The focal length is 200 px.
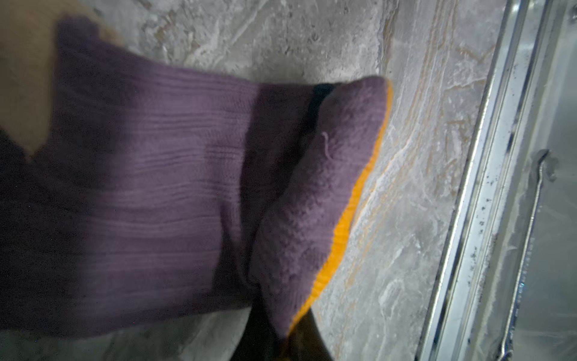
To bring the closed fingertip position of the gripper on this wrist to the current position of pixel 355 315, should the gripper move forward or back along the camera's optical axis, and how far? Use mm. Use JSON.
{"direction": "forward", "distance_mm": 31}

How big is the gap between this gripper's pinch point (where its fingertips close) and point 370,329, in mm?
83

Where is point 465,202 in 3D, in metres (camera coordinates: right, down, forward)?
(0.134, 0.022, 0.149)

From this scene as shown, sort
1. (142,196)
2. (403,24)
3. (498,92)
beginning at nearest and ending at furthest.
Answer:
1. (142,196)
2. (403,24)
3. (498,92)

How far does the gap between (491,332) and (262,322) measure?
0.226 m

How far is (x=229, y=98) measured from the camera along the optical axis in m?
0.081

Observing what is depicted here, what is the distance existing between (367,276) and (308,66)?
118mm

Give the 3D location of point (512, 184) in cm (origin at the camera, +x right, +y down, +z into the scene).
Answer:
(18.4, 1.1, 16.3)

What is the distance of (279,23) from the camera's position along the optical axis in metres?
0.089

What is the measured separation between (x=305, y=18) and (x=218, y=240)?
0.100 metres

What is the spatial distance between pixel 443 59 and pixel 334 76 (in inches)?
3.17

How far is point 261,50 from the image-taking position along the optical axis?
87 mm

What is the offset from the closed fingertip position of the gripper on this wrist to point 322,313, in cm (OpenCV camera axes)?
(2.3, 2.6, 2.2)

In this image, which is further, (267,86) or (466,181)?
(466,181)

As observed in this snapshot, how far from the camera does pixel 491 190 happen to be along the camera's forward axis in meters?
0.158

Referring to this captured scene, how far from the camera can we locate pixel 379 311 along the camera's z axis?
13.3cm

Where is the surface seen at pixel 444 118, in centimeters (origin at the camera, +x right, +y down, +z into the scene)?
(10.5, -3.1, 13.2)

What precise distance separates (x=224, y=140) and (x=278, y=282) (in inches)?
2.13

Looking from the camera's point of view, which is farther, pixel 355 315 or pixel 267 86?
pixel 355 315

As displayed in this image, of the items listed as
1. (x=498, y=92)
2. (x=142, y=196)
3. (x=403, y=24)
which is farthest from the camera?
(x=498, y=92)

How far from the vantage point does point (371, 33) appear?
105 millimetres

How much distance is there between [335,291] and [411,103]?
0.113 meters

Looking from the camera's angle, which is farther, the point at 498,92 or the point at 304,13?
the point at 498,92

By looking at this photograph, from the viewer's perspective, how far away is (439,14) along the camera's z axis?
12.0cm

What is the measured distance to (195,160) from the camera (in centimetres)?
7.9

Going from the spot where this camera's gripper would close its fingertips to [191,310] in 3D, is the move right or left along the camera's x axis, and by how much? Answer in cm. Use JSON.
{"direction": "left", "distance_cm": 3.9}

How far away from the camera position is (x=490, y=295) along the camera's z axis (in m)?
0.169
